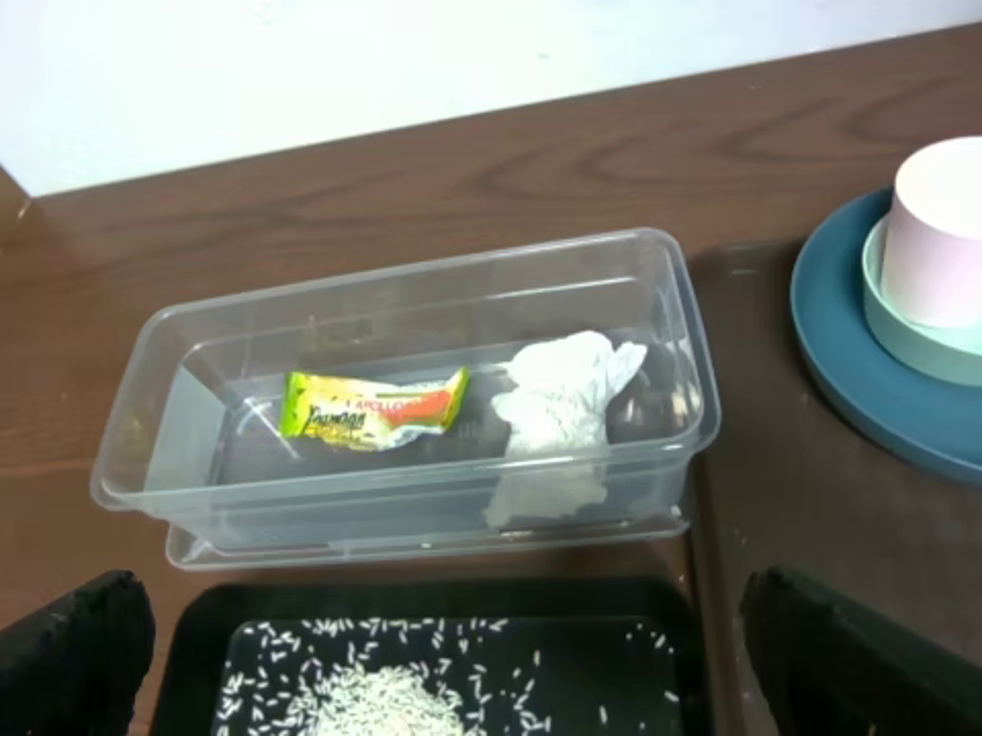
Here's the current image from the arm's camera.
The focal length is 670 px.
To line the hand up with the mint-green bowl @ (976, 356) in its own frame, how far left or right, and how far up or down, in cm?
Shift 26.7 centimeters to the right and 6.7 centimeters down.
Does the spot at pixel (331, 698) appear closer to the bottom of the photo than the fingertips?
Yes.
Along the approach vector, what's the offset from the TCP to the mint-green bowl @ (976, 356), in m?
Close to 0.229 meters.
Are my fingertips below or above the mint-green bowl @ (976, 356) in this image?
In the image, the fingertips are below the mint-green bowl @ (976, 356).
